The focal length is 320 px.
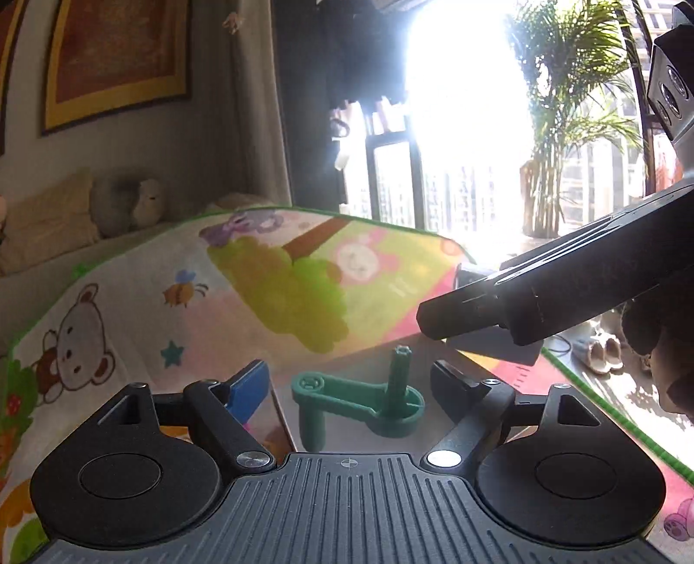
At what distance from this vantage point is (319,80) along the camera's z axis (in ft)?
3.46

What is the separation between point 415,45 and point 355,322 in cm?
194.8

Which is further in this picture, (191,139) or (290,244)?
(191,139)

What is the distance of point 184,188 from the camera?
1.16 m

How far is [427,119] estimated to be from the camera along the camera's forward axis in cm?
230.9

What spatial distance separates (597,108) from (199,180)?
2068 mm

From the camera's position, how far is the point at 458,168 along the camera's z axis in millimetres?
2471

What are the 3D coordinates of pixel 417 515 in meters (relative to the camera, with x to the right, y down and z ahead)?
(0.012, 0.040, 0.045)

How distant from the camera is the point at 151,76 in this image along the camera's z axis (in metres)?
0.95

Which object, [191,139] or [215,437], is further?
[191,139]

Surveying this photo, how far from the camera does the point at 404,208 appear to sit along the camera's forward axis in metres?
3.18

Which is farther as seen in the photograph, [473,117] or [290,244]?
[473,117]

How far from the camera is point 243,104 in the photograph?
30.54 inches

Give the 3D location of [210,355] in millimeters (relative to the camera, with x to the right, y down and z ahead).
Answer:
(-215, 108, 470)

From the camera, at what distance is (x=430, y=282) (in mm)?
517

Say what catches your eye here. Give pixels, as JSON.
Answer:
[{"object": "green plastic crank toy", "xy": [360, 401]}, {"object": "pink box", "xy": [348, 437]}]

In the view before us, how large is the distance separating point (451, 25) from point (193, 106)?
5.198 ft

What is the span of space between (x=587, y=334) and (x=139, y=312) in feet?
5.91
